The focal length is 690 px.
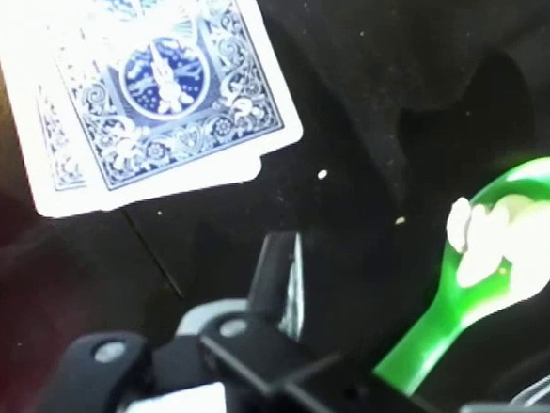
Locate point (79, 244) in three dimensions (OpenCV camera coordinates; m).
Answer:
(-0.057, 0.011, 0.214)

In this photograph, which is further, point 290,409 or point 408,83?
point 408,83

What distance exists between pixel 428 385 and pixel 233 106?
106 millimetres

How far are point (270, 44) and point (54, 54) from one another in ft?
0.200

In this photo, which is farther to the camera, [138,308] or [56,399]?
[138,308]

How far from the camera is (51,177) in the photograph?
0.210 meters

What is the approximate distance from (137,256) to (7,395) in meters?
0.058

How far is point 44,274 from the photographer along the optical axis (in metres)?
0.216

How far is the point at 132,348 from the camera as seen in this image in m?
0.111

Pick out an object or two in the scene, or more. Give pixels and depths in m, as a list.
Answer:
- spoon [440,325]: 0.200 m

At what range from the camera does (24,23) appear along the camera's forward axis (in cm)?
20.3

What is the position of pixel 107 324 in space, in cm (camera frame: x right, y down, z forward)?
(-5.0, 3.5, 21.7)

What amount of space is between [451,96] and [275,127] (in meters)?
0.053

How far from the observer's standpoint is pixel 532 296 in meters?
0.210

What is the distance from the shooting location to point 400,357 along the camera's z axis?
7.96 inches

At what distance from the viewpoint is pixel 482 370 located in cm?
21.4

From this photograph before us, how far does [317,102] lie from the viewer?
20.3 cm

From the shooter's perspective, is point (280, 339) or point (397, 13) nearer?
point (280, 339)
